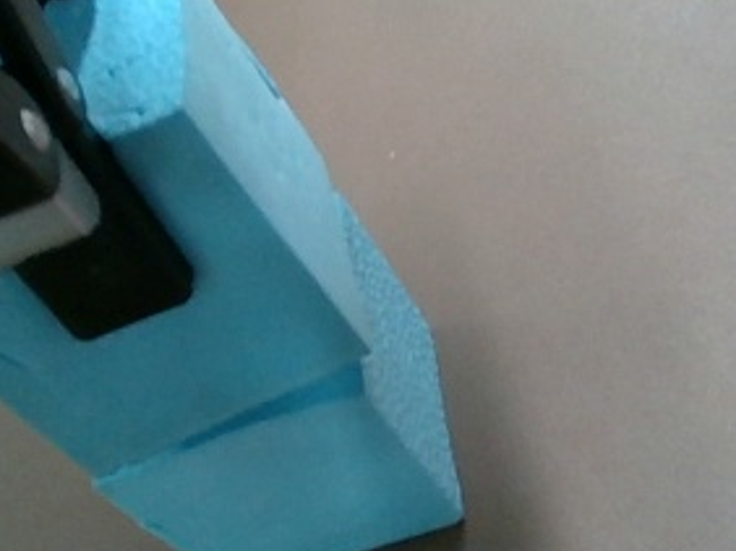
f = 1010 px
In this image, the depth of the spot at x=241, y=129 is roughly 0.161 meters.
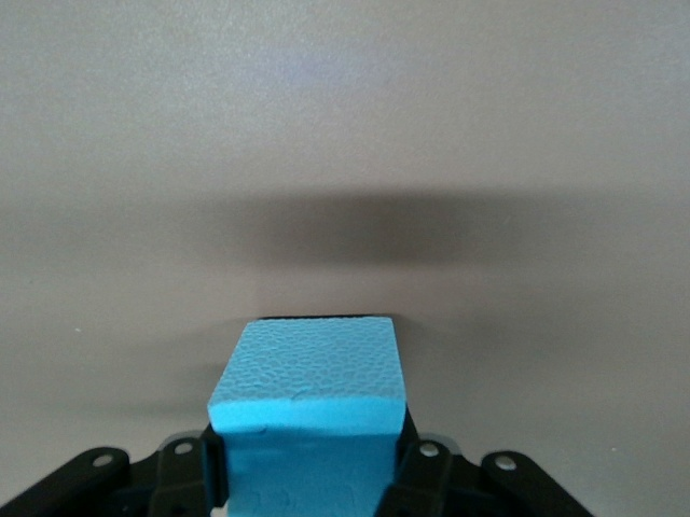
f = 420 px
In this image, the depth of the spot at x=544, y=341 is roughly 0.185 meters.
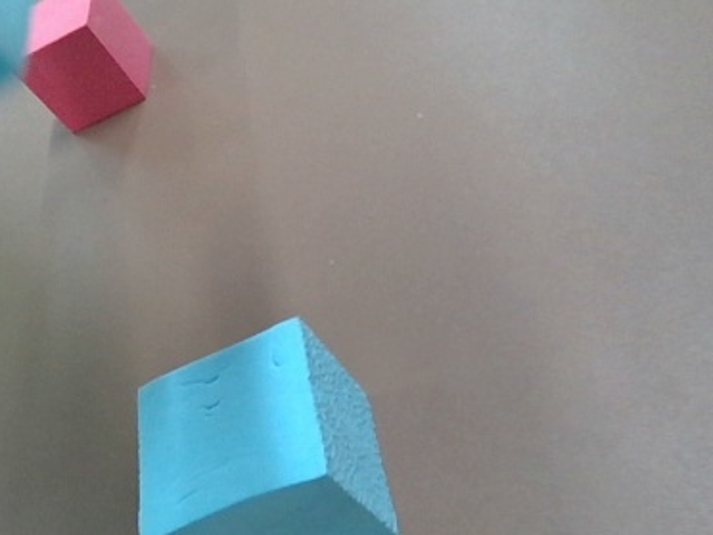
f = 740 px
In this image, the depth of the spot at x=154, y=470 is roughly 0.224 meters.
